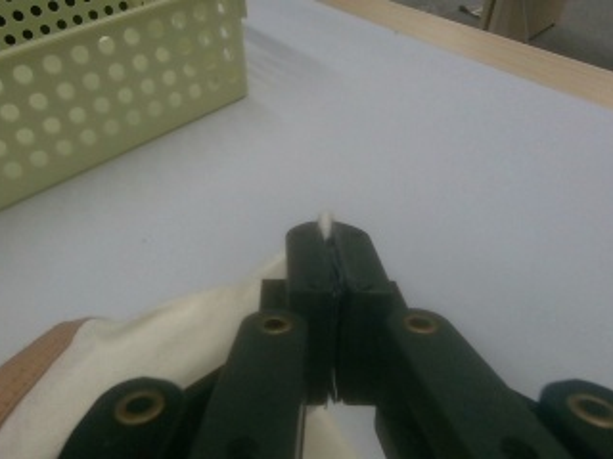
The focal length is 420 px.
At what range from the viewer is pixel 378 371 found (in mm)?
76

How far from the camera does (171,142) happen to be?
0.903 feet

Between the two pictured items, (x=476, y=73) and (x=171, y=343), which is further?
(x=476, y=73)

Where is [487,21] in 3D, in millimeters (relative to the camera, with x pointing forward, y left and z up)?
(1552, -662, 763)

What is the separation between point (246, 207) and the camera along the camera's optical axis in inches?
9.14

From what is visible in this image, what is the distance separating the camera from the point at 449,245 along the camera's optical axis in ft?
0.685

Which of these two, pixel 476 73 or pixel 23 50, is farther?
pixel 476 73

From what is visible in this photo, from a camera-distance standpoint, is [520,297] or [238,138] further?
[238,138]

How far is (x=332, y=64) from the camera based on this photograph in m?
0.341

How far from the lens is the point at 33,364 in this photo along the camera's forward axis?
16.9cm

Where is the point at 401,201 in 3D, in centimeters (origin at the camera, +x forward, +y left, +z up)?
(23.1, -5.2, 1.5)

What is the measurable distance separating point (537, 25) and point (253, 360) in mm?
2161

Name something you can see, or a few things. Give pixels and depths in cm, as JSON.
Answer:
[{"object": "cream cloth", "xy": [169, 352], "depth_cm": 17.3}]

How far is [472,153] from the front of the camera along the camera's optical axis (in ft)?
0.843

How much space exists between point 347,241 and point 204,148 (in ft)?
0.653

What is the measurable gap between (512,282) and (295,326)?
0.156 m

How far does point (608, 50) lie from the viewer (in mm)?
1749

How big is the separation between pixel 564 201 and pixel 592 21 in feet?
7.345
